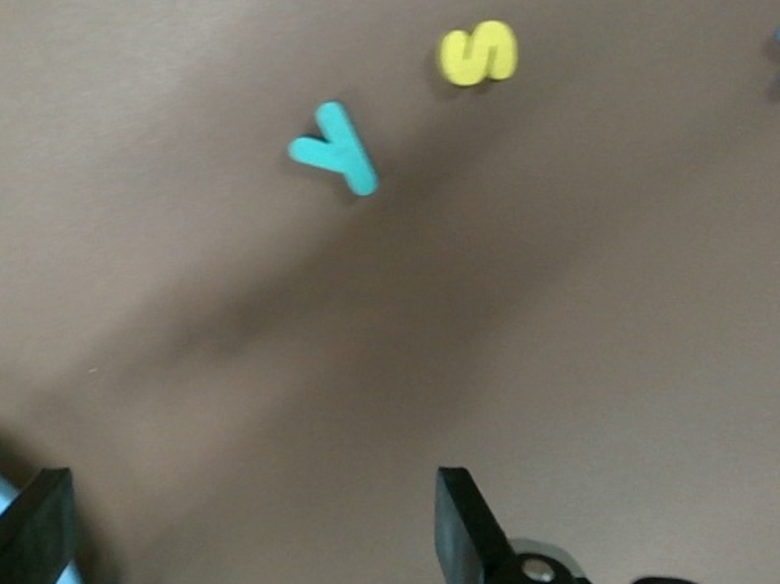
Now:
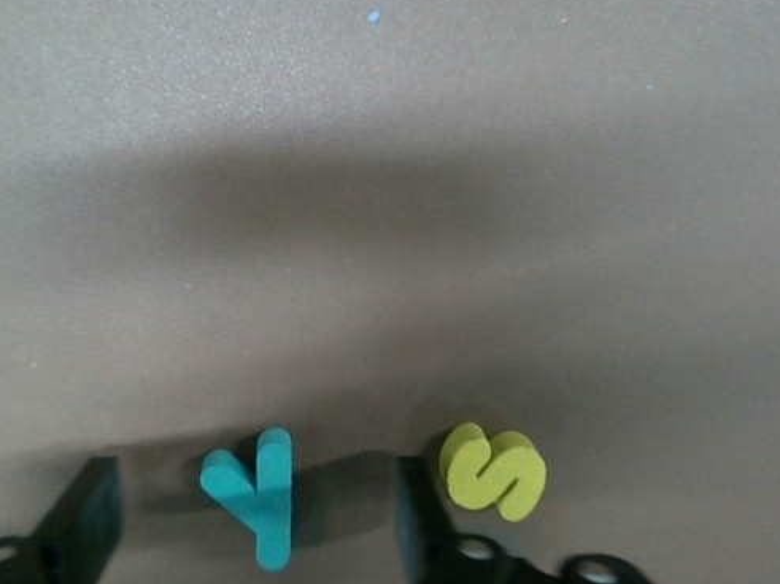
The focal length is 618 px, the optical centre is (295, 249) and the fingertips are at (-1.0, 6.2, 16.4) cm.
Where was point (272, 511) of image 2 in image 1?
[348, 152]
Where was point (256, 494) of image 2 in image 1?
[331, 146]
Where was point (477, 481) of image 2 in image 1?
[466, 61]
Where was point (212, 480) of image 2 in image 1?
[298, 151]
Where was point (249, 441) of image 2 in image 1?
[311, 121]
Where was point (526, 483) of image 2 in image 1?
[503, 46]
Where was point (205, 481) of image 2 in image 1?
[295, 154]
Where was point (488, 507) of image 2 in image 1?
[482, 79]
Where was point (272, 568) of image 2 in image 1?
[366, 193]
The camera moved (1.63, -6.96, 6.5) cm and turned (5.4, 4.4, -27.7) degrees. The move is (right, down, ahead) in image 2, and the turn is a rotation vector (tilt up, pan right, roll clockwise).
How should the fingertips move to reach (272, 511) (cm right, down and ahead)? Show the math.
Same point in image 1: (348, 152)
Lens distortion: small
Without the rotation = (348, 152) rotated by (-5.4, -4.4, 27.7) degrees = (327, 233)
Parallax in y = 233 − 511 = -278 px
Pixels from centre = 233 − 249 = -16 px
Depth = (focal length × move down − pixels from centre × move ahead) / parallax = (618 × (-6.96) − (-16) × 6.5) / (-278) = (-4301.28 − (-104)) / (-278) = -4197.28 / (-278) = 15.1 cm
Right of the camera = (x − centre x) × depth / focal length = (272 − 295) × 15.1 / 618 = -0.6 cm
Down from the camera = (y − centre y) × depth / focal length = (511 − 249) × 15.1 / 618 = 6.4 cm
Offset = (right, down, depth) − fingertips = (-0.6, 6.4, 15.1) − (-1.0, 6.2, 16.4) = (0.4, 0.2, -1.3) cm
Between the fingers? yes
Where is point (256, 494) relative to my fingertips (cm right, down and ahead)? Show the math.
Same point in image 1: (331, 146)
Lens distortion: small
Without the rotation = (331, 146) rotated by (-5.4, -4.4, 27.7) degrees = (315, 220)
Parallax in y = 220 − 494 = -274 px
Pixels from centre = 220 − 249 = -29 px
Depth = (focal length × move down − pixels from centre × move ahead) / parallax = (618 × (-6.96) − (-29) × 6.5) / (-274) = (-4301.28 − (-188.5)) / (-274) = -4112.78 / (-274) = 15.0 cm
Right of the camera = (x − centre x) × depth / focal length = (256 − 295) × 15.0 / 618 = -0.9 cm
Down from the camera = (y − centre y) × depth / focal length = (494 − 249) × 15.0 / 618 = 5.9 cm
Offset = (right, down, depth) − fingertips = (-0.9, 5.9, 15.0) − (-1.0, 6.2, 16.4) = (0.1, -0.3, -1.4) cm
Between the fingers? yes
